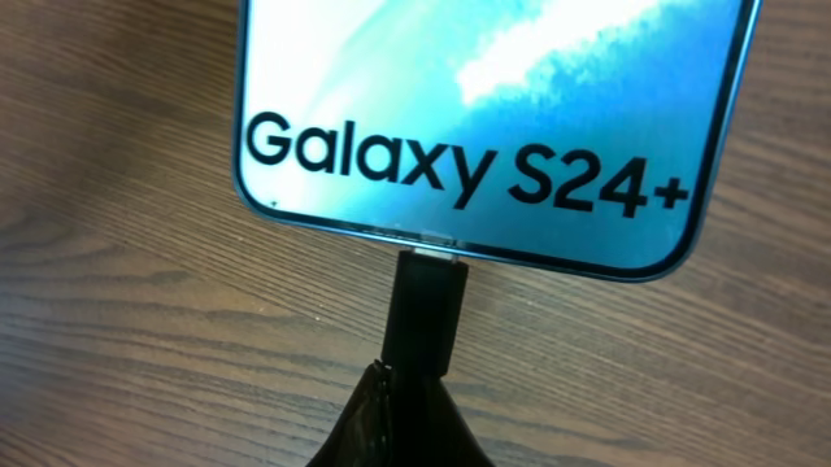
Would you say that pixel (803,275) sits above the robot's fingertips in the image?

yes

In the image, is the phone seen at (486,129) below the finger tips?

no

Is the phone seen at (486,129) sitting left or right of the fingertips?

right

